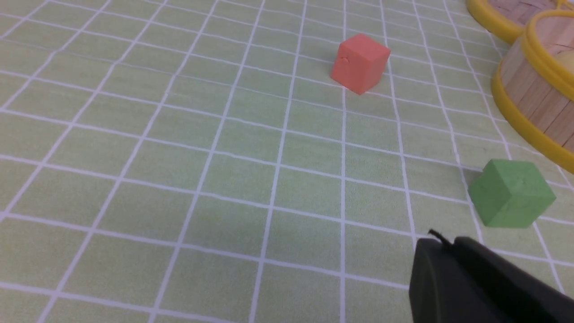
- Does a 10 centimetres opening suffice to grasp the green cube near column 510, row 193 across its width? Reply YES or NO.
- YES
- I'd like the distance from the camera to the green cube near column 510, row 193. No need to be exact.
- Somewhere near 10 inches.
